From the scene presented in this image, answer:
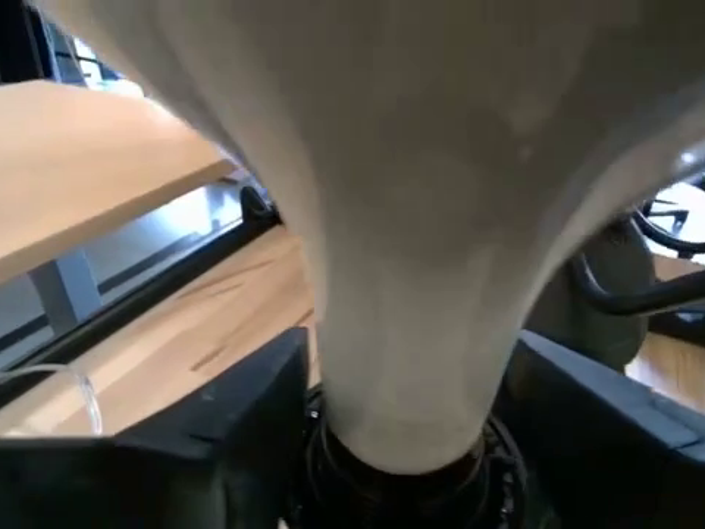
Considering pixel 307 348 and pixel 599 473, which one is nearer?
pixel 599 473

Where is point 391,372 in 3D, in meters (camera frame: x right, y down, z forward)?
(0.006, 0.015, 0.068)

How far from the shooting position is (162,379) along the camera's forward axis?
0.398m

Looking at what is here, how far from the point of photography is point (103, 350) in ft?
1.404

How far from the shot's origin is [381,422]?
7.5cm

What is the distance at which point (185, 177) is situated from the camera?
616 mm

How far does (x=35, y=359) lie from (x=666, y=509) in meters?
0.463

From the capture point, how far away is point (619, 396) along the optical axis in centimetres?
7.1

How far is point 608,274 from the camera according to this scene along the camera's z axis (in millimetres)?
181

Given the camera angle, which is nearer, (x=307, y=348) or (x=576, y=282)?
(x=307, y=348)

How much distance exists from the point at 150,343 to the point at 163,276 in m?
0.092

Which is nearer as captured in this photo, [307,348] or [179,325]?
[307,348]

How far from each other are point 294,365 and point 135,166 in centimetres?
63.2

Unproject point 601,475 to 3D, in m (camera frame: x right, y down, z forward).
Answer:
(0.037, 0.031, 0.070)

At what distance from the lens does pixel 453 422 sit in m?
0.074

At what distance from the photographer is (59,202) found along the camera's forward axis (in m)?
0.536

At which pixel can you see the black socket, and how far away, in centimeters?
(400, 498), 8.1 centimeters

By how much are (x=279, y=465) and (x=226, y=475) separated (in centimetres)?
2.5
